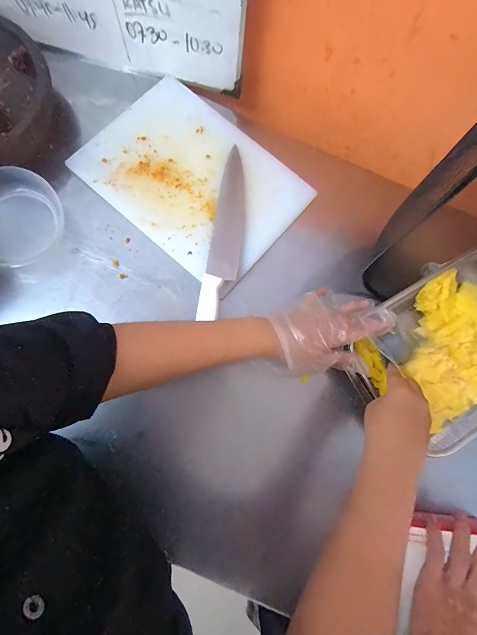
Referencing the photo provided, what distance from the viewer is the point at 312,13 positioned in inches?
16.42

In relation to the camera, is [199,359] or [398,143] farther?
[398,143]

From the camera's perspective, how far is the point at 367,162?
1.890 feet

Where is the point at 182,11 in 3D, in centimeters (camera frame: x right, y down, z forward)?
(-8.2, -44.8, 43.2)

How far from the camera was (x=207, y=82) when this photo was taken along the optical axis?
0.523 m

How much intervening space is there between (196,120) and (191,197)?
144mm

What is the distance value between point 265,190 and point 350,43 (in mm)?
231

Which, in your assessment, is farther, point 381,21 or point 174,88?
point 174,88

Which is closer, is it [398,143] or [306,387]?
[306,387]

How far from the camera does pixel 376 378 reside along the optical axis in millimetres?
438

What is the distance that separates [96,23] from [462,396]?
0.797 m

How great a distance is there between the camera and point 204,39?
18.09 inches

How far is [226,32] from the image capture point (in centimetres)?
44.7

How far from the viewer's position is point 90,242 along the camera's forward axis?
1.556 ft

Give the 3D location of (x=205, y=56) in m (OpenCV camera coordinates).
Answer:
(-0.055, -0.429, 0.484)

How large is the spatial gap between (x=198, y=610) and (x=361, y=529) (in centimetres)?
32.6

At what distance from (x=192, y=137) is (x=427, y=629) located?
2.418 feet

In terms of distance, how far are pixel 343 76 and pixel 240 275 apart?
365 mm

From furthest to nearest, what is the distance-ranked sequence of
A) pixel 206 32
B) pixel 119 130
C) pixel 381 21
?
pixel 119 130, pixel 206 32, pixel 381 21

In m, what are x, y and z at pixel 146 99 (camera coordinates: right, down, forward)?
(-0.161, -0.384, 0.519)

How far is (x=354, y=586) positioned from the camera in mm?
266

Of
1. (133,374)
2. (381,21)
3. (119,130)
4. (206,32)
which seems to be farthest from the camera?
(119,130)

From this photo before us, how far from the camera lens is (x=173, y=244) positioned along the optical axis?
47.0 centimetres
